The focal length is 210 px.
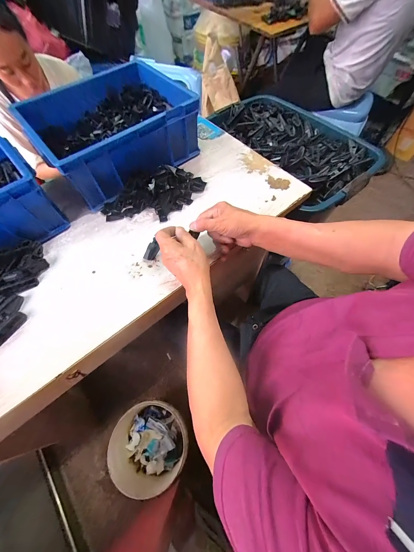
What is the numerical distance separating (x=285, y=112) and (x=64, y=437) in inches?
58.07

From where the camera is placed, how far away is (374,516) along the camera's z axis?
0.12m

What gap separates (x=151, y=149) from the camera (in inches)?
19.03

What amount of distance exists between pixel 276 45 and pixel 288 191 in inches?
77.90

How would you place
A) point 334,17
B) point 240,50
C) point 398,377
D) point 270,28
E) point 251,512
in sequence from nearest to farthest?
point 398,377
point 251,512
point 334,17
point 270,28
point 240,50

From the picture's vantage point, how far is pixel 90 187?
1.489 feet

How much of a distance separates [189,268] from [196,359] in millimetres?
142

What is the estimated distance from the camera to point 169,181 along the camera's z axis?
1.636ft

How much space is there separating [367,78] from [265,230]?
1.24 meters

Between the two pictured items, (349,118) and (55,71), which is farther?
(349,118)

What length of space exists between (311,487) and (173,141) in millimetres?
623

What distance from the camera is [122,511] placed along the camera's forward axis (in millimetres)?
740

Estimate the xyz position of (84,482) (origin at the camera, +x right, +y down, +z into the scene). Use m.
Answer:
(-0.493, 0.834, 0.831)

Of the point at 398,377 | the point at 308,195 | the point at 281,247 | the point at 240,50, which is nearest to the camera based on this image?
the point at 398,377

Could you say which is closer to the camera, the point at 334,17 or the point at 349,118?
the point at 334,17

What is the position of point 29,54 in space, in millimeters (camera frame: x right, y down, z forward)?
(-579, -724, 716)

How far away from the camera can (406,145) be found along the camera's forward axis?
1538 mm

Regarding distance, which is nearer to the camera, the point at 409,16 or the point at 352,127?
the point at 409,16

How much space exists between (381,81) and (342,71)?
0.64 meters

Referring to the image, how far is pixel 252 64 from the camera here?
1741 mm

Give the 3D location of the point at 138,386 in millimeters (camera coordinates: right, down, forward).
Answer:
(-323, 524, 984)

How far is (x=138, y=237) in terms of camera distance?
18.31 inches

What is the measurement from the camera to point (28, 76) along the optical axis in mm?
738
